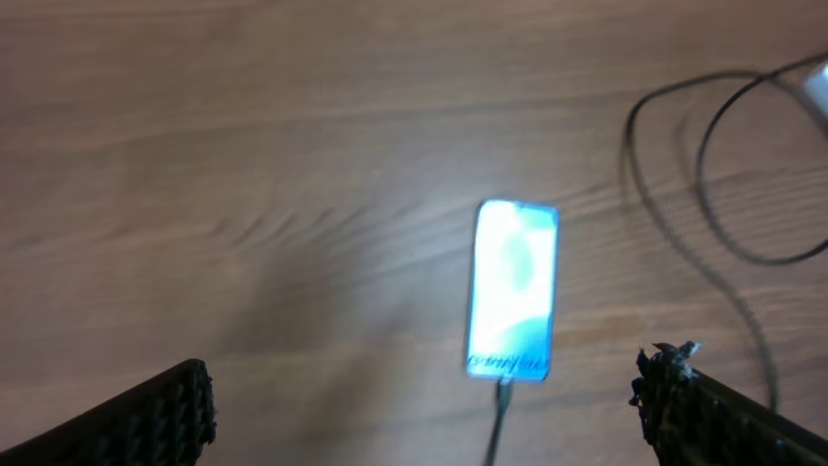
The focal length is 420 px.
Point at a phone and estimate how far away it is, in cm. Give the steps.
Pixel: (515, 232)
Edges: (506, 378), (517, 201)
Apparent size = √((517 − 506)² + (378 − 201)²) = 177 px
Real size ≈ 16.1 cm
Distance from the camera = focal length × real size / apparent size = 420 × 16.1 / 177 = 38.2 cm
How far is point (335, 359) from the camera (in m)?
0.369
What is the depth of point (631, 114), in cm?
42.6
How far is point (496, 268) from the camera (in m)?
0.384
